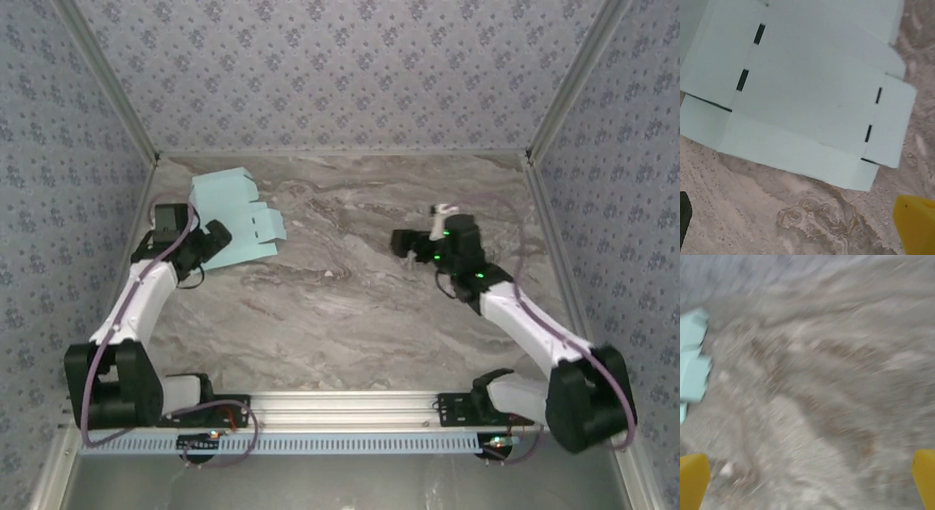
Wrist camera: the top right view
[request] Check whether the paper box located at column 794, row 90 sits less than 0.2 m away from the jaw tips. Yes or no?
[reply] Yes.
